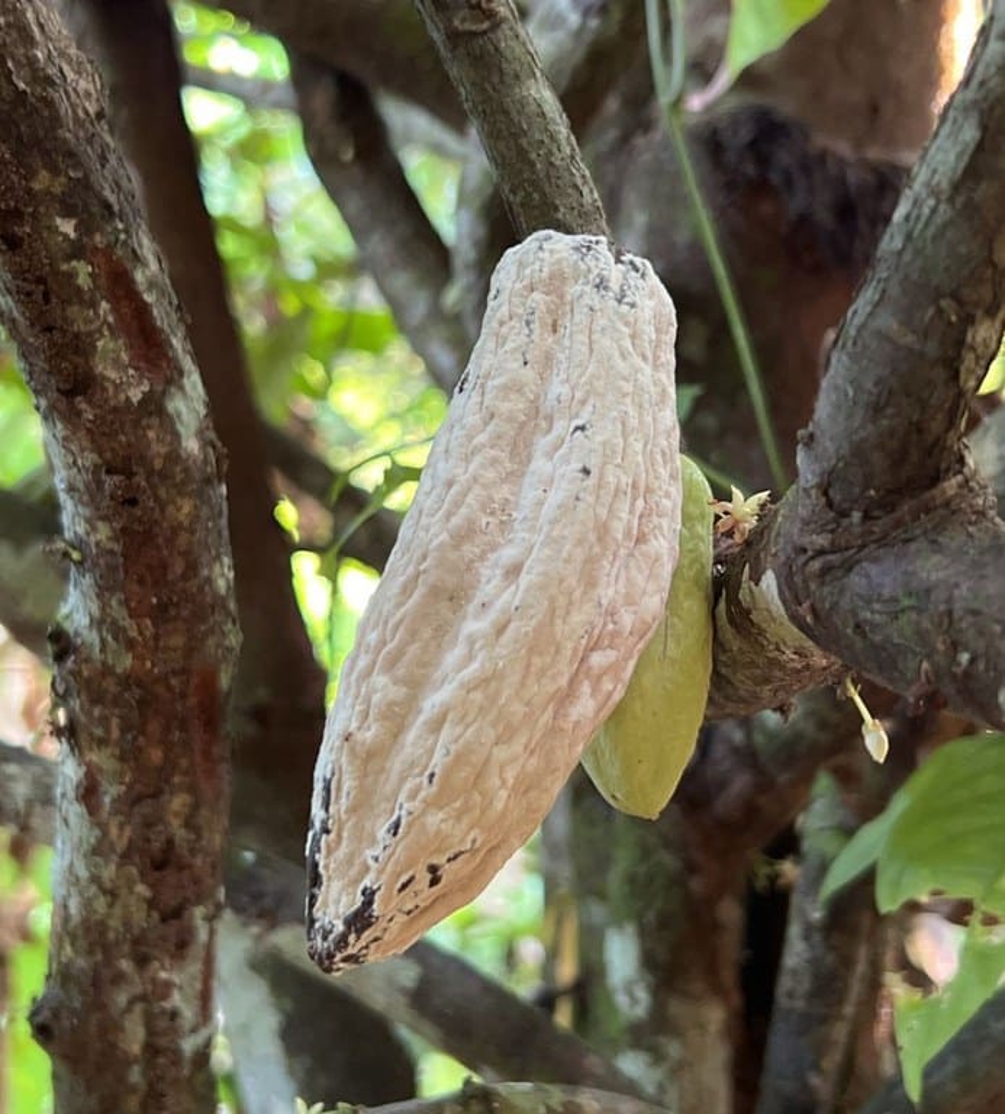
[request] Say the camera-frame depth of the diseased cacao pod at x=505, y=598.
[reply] about 18.7 inches
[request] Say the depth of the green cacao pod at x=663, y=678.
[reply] about 20.4 inches
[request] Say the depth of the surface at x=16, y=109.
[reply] about 19.0 inches
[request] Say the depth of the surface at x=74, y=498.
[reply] about 21.4 inches
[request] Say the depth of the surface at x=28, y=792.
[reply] about 27.9 inches
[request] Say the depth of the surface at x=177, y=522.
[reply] about 21.6 inches
